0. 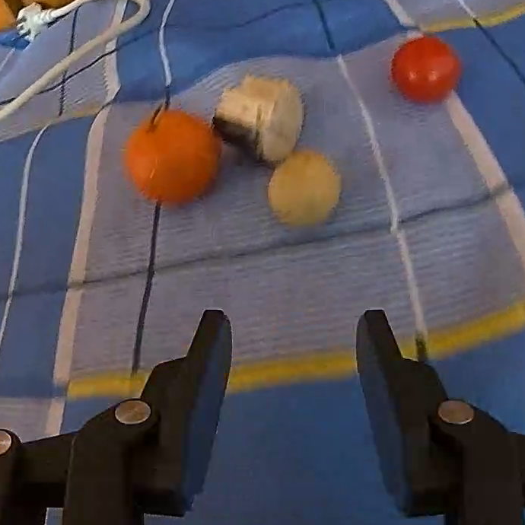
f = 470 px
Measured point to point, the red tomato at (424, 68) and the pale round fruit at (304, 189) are 2.9 inches apart.
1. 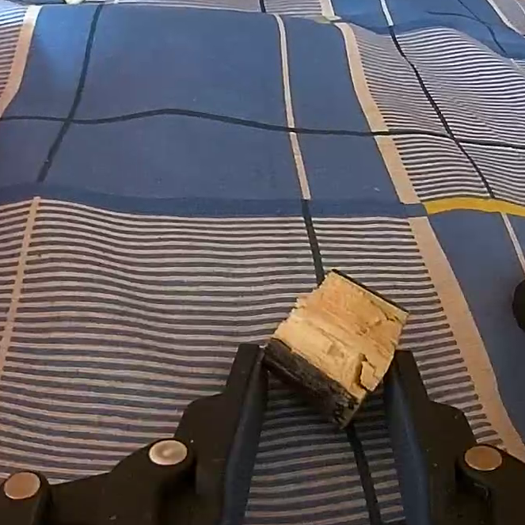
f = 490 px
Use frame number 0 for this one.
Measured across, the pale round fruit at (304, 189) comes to 1.0 inches.
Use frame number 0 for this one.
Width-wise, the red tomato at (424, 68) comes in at 1.1 inches.
